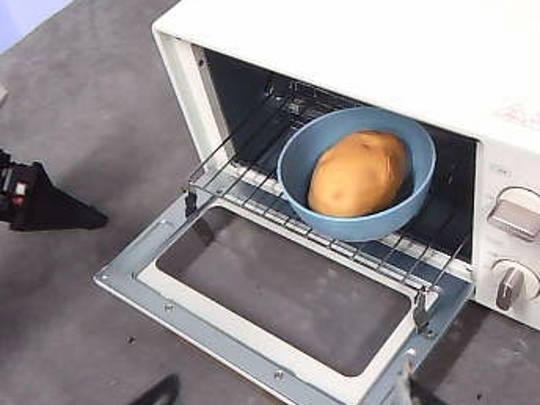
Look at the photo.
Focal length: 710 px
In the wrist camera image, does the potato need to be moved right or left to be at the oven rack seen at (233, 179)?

left

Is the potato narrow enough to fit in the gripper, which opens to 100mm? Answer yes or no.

yes

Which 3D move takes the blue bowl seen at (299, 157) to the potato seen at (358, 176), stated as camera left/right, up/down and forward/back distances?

43mm to the right, then 19mm down, then 41mm back

